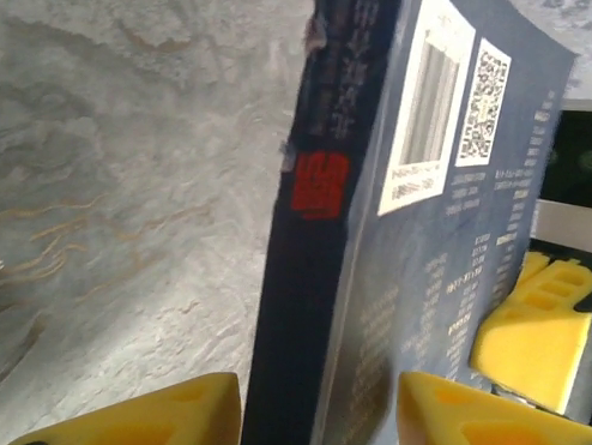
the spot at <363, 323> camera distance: 7.3 cm
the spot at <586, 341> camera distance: 14.4 cm
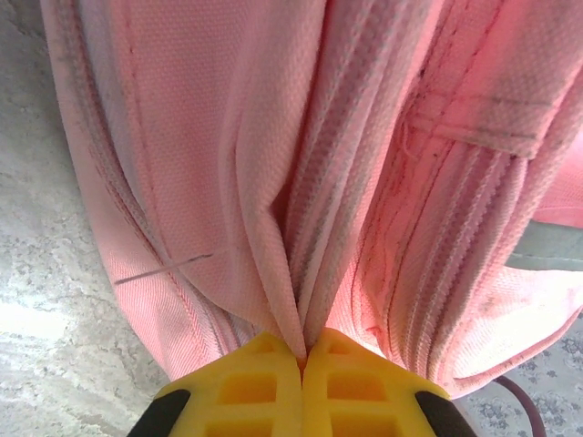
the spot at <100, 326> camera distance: 14.5 cm
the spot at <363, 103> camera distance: 6.3 cm
